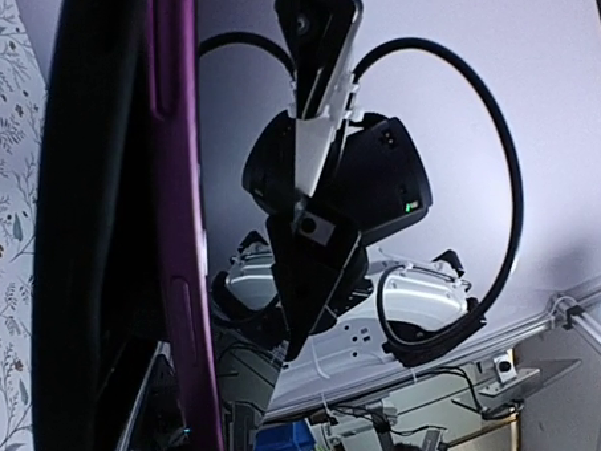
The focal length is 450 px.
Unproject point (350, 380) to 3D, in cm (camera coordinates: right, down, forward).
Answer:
(9.9, 30.0, 84.2)

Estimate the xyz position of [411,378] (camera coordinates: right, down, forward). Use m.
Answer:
(0.220, 0.300, 0.838)

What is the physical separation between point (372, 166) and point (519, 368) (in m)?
0.807

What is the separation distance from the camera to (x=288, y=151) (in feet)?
0.581

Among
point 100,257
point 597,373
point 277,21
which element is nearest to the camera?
point 100,257

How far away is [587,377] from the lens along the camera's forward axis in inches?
122.40

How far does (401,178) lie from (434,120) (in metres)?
0.517

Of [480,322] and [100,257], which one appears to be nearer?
[100,257]

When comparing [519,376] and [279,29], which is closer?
[279,29]

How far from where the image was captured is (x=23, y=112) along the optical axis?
494 millimetres

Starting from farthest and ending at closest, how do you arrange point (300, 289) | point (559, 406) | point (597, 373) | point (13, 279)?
1. point (559, 406)
2. point (597, 373)
3. point (13, 279)
4. point (300, 289)

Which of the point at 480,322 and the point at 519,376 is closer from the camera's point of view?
the point at 480,322

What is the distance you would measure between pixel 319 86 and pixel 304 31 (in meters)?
0.021

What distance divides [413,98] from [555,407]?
14.063ft

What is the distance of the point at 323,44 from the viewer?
0.145 meters

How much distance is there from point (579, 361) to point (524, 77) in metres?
0.534

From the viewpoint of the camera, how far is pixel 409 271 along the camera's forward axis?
39.1cm

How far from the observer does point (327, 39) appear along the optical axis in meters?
0.143

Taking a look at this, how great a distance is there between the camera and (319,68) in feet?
0.491

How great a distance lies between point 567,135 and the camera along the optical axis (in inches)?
28.49

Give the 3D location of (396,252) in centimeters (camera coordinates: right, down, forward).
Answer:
(16.5, 4.7, 77.1)

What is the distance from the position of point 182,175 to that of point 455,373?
0.883 metres

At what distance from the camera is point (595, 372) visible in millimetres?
2975
